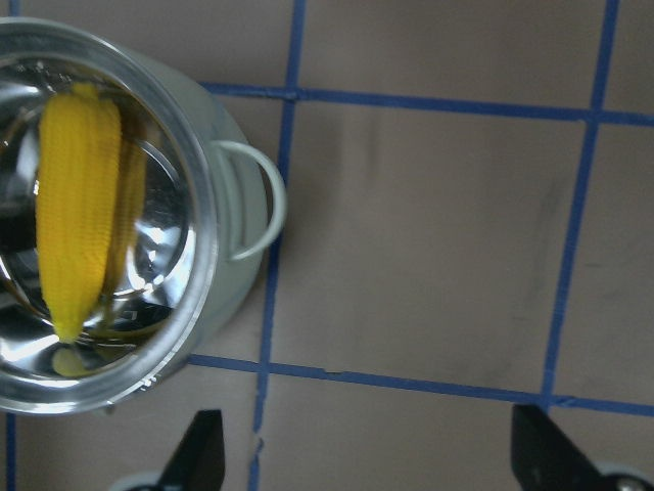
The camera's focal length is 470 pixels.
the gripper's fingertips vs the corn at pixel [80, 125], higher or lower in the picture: lower
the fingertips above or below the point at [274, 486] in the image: above
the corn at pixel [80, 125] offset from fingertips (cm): left 17.6, up 12.1, forward 16.0
